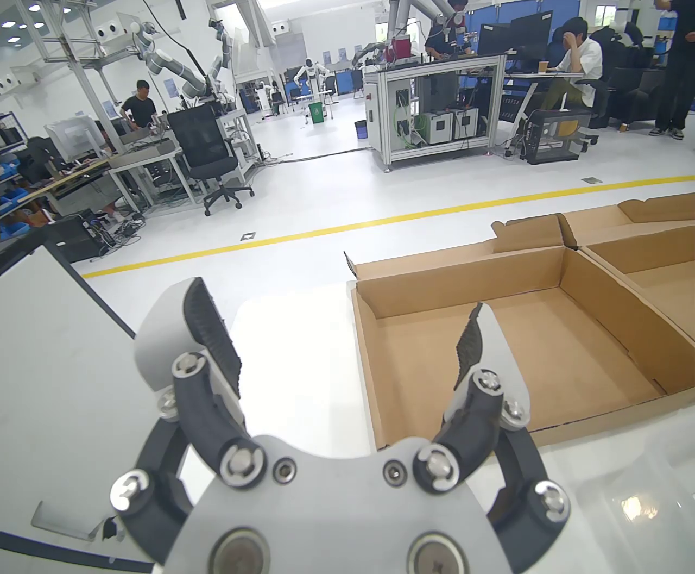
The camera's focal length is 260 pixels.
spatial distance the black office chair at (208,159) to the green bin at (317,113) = 423 centimetres
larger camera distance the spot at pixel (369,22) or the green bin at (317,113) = the green bin at (317,113)
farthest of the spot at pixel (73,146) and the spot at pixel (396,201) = the spot at pixel (73,146)
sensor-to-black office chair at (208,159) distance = 284 centimetres
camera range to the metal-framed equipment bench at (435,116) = 260 centimetres
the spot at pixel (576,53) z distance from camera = 207 centimetres
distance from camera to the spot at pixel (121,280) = 212 centimetres
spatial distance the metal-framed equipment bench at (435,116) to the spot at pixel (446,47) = 87 centimetres
